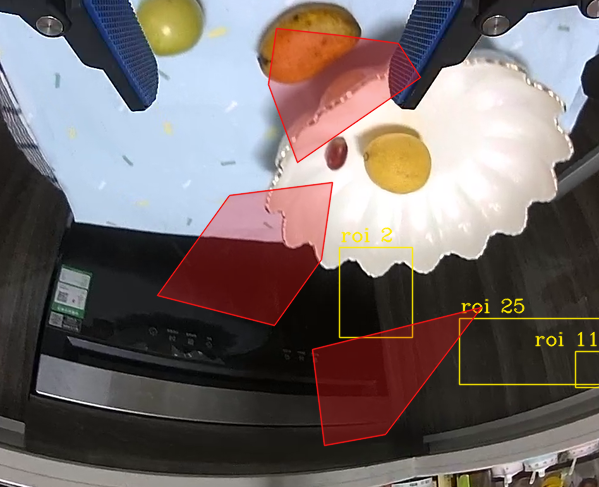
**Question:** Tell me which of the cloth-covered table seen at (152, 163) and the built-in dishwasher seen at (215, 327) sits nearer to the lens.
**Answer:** The cloth-covered table.

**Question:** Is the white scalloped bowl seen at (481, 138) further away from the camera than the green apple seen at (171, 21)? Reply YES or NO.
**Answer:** YES.

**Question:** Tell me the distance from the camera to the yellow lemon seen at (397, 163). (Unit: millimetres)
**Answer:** About 327 mm.

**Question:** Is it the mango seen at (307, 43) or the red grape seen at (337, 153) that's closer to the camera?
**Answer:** The mango.

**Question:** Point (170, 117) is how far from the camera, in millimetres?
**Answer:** About 317 mm.

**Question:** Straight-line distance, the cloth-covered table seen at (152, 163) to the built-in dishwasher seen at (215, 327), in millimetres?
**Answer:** About 275 mm.

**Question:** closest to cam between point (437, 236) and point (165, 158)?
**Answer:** Point (165, 158).

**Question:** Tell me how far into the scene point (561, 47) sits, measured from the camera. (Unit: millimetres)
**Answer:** About 255 mm.

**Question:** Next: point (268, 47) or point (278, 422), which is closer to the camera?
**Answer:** Point (268, 47).

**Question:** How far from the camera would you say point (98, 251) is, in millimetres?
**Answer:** About 487 mm.

